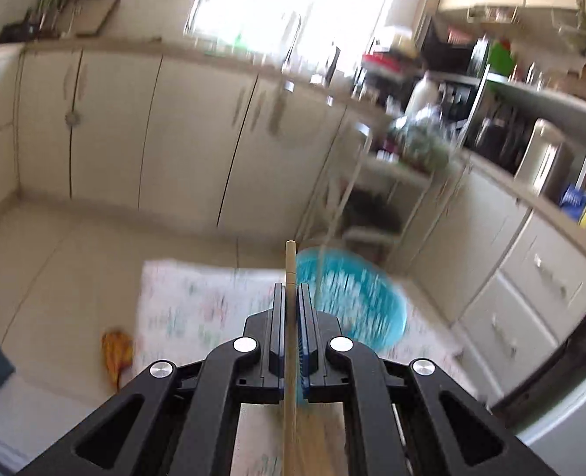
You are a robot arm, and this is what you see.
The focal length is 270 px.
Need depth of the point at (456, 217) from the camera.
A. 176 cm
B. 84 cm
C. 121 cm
B. 84 cm
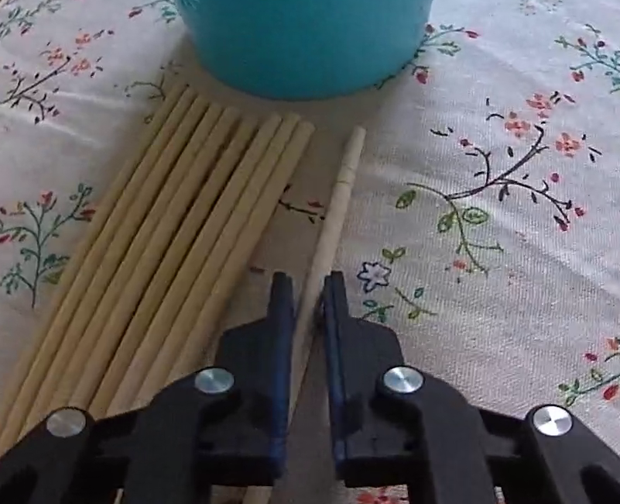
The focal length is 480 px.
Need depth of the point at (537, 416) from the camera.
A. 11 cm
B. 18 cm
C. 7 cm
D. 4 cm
C. 7 cm
